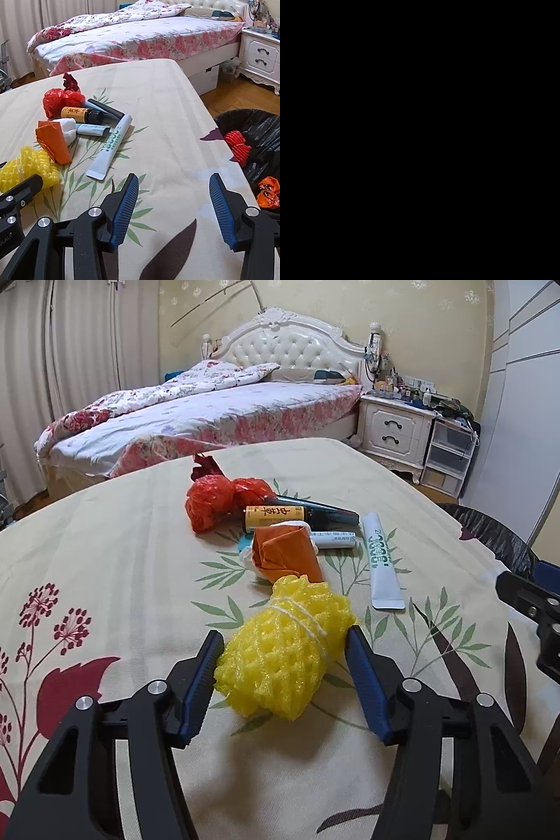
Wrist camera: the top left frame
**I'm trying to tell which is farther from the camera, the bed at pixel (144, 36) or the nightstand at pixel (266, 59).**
the nightstand

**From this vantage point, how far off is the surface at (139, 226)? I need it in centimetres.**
around 14.5 cm

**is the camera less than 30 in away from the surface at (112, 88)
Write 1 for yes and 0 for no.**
1

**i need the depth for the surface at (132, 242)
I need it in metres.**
around 0.136 m

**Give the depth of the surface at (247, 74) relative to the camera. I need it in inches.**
around 59.2 in

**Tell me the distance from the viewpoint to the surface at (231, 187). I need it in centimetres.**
around 15.6 cm

